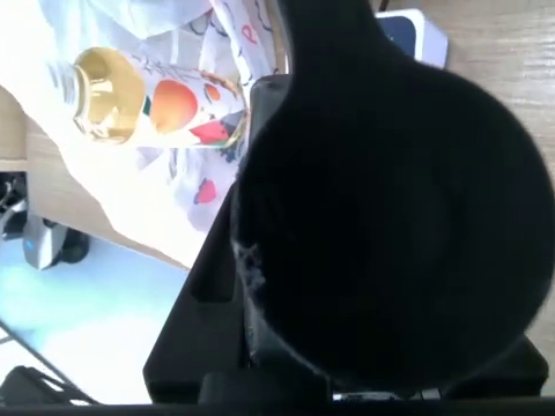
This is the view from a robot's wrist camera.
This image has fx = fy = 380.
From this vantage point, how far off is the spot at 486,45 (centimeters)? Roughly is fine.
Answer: The camera is 24 centimeters from the spot at 486,45.
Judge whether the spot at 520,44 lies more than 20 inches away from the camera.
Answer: No
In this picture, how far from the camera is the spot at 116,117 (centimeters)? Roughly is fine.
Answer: Looks like 26 centimeters.
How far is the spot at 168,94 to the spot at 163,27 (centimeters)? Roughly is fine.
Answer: 16 centimeters
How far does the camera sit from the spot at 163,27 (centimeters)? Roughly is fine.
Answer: It's about 39 centimeters away.
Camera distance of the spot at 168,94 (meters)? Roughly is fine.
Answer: Close to 0.28 meters.
